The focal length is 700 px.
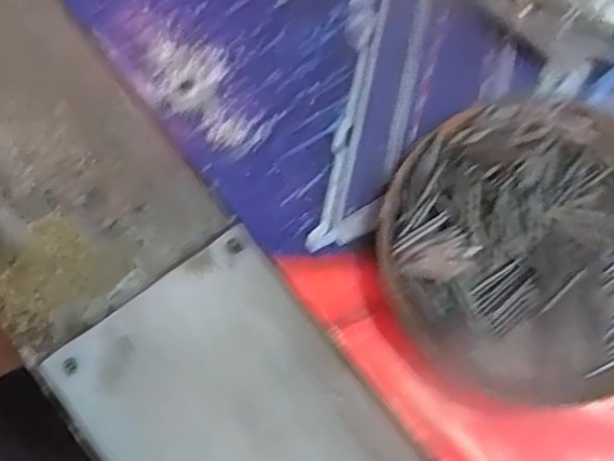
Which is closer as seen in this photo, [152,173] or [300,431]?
[300,431]

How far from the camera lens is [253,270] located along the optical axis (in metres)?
0.273

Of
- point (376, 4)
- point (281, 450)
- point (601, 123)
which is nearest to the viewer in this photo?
point (281, 450)

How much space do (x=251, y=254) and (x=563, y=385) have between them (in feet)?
0.416

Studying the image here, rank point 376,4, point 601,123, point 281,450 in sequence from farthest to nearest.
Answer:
point 376,4 → point 601,123 → point 281,450

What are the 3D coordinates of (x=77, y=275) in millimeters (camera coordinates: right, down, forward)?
(-94, 19, 283)

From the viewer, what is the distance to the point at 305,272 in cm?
27.5

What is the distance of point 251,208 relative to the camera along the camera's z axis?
11.25 inches

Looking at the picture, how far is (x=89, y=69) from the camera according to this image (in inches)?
12.12

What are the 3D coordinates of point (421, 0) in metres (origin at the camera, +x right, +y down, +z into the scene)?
(0.049, -0.097, 0.309)

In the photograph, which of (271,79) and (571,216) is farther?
(271,79)

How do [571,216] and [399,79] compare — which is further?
[399,79]

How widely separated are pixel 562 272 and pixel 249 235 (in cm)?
12.2

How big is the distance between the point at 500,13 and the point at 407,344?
14.6cm

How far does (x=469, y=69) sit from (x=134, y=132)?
0.144 meters

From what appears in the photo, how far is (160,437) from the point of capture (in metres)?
0.253

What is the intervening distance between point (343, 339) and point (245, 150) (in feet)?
0.292

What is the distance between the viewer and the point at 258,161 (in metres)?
0.292

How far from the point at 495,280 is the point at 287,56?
0.129 meters

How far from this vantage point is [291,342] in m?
0.265

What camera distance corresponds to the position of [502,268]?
269 mm

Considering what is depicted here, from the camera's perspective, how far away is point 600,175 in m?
0.276

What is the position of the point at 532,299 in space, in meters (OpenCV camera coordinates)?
(0.086, 0.027, 0.266)
